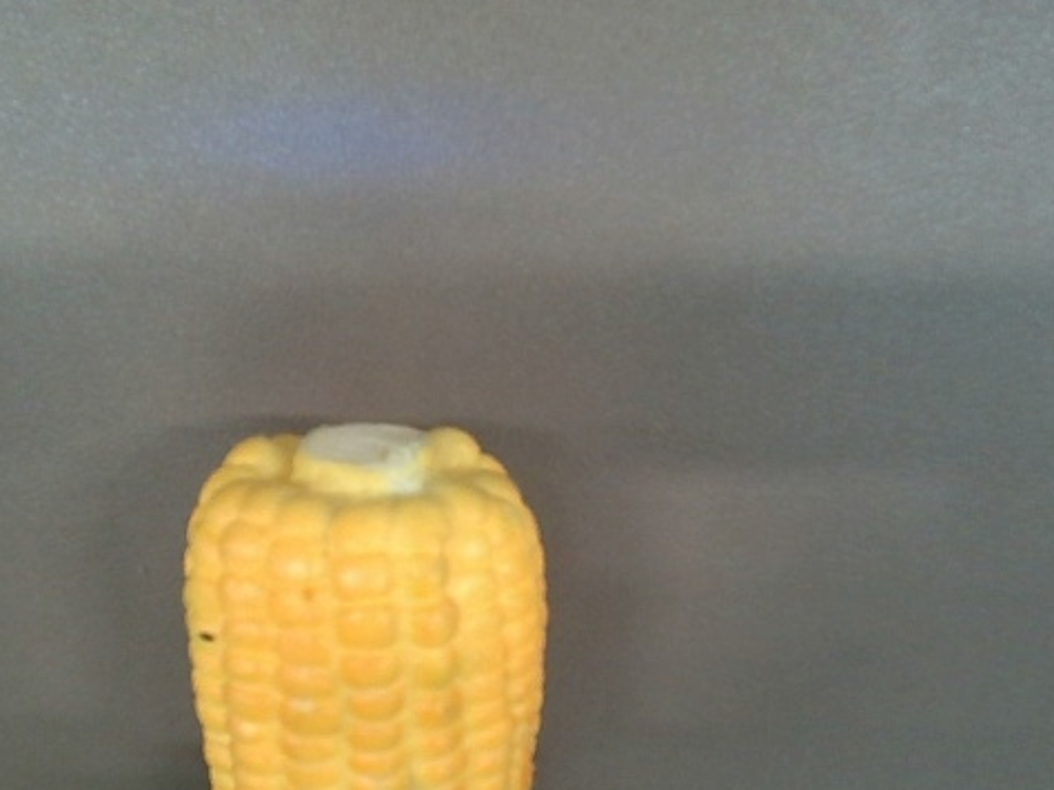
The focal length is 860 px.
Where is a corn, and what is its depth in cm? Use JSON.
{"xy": [367, 606], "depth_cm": 10.8}
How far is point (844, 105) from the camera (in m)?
0.125
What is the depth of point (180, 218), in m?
0.129
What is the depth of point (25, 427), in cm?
14.0
